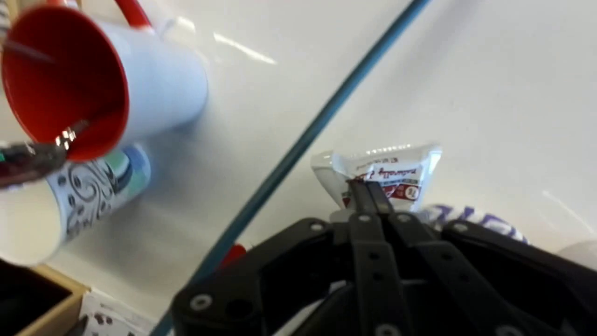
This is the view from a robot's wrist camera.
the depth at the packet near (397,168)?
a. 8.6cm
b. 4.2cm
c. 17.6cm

c.

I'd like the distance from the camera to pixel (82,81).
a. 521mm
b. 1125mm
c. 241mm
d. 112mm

c.

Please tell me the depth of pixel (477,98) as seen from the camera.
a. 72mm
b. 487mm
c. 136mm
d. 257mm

d.

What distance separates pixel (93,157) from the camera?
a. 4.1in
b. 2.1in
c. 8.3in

c.

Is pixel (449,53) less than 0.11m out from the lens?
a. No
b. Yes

a.

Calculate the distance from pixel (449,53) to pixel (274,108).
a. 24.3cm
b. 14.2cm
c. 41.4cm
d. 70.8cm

b.

